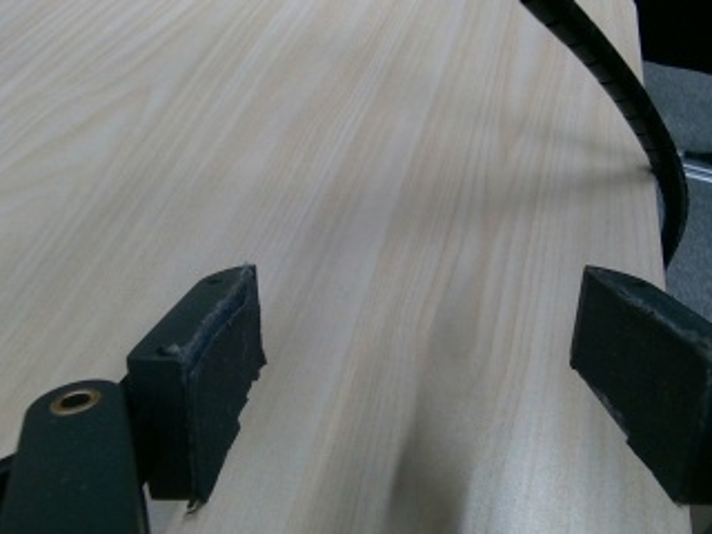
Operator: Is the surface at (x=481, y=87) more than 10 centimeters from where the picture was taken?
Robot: yep
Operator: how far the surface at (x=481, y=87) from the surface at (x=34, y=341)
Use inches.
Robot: 9
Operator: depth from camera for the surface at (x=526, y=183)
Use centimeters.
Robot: 20
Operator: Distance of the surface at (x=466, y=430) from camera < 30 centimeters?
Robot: yep
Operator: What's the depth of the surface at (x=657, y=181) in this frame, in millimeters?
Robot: 201
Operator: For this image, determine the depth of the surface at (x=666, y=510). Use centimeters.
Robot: 13
